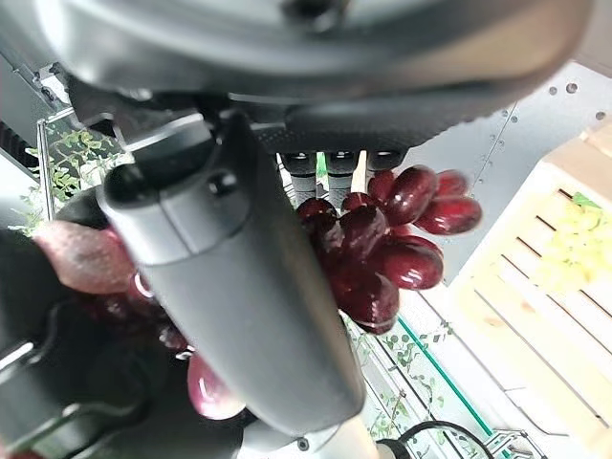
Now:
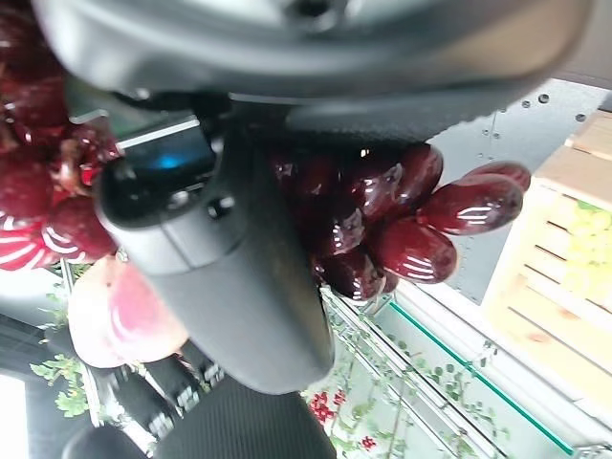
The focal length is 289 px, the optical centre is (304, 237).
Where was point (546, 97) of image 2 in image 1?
[574, 86]
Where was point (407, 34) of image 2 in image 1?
on the gripper
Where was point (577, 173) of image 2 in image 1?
[582, 165]
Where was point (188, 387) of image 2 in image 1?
hidden
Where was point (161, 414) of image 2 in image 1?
hidden
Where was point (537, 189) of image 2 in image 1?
[541, 174]
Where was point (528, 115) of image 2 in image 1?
[551, 101]
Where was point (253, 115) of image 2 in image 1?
on the gripper
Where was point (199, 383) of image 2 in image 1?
hidden
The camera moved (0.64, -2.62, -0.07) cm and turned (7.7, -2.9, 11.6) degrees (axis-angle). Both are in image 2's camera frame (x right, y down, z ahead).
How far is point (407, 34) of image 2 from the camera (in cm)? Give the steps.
Same point in image 1: it moves with the camera, so can't triangulate
Estimated depth ≈ 4.2 cm
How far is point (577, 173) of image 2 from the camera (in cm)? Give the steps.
Same point in image 1: (582, 165)
Lens distortion: small
Corrected for the turn = (582, 165) rotated by (-7.7, 2.9, -11.6) degrees = (583, 146)
Disparity in y = 146 - 173 = -27 px
Pixels from centre = 146 - 237 = -91 px
Depth = (focal length * move down - pixels from centre * move ahead) / disparity = (289 * (-2.62) - (-91) * (-0.07)) / (-27) = (-757.18 - 6.37) / (-27) = -763.55 / (-27) = 28.3 cm
